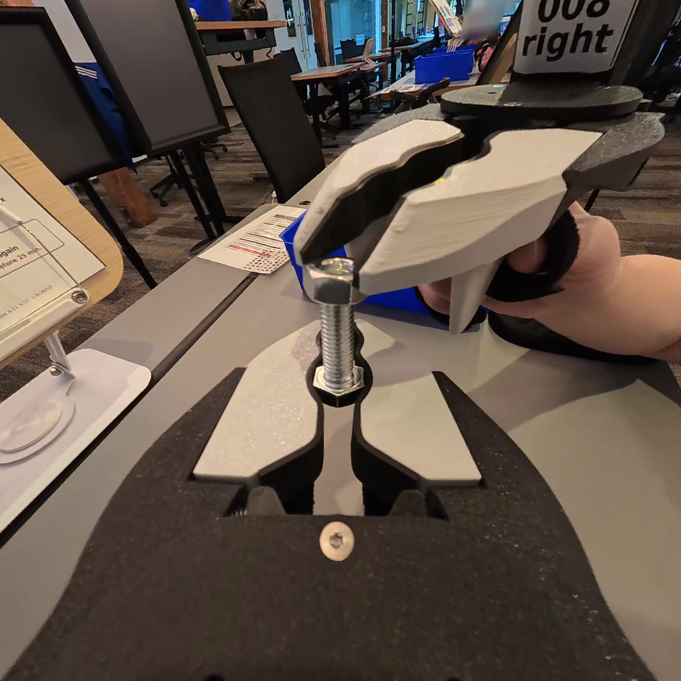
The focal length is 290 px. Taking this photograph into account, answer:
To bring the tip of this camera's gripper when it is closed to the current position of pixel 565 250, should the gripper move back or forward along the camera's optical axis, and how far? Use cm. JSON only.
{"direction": "back", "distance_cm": 5.1}

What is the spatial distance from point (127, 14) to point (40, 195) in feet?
2.053

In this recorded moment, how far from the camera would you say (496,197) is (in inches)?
2.63

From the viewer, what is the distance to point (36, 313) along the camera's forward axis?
0.253 m

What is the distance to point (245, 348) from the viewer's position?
1.315ft

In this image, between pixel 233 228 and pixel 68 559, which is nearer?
pixel 68 559

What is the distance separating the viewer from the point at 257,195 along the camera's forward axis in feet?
9.590

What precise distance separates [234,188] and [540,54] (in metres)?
3.592

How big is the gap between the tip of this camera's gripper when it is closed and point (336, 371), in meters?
0.060

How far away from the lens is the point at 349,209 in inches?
3.18

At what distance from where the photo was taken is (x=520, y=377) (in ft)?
1.082

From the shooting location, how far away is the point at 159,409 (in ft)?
1.118

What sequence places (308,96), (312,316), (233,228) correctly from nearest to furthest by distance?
(312,316) → (233,228) → (308,96)

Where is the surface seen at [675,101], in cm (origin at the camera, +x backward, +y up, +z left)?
(-348.4, 291.7, -408.1)

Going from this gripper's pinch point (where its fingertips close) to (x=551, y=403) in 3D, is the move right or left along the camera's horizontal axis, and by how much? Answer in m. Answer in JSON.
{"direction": "right", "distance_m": 0.226}

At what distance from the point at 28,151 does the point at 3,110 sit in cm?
67.2

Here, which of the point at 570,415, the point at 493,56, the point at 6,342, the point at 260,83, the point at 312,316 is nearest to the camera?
the point at 6,342

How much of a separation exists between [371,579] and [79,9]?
37.09 inches

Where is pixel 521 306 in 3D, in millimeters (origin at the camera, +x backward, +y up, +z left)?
(-188, 22, -119)

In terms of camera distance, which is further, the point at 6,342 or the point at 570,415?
the point at 570,415

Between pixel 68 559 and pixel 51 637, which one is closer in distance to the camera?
pixel 51 637

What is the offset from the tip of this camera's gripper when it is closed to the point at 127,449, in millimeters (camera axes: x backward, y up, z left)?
(-165, -126, 230)

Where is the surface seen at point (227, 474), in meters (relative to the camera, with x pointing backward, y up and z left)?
(-0.063, -0.030, 0.025)

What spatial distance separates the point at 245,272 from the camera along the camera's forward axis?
54.1 centimetres

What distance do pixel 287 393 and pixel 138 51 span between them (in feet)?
3.008

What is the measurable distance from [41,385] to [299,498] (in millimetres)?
384

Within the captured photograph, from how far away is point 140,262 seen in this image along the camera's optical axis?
0.982 metres
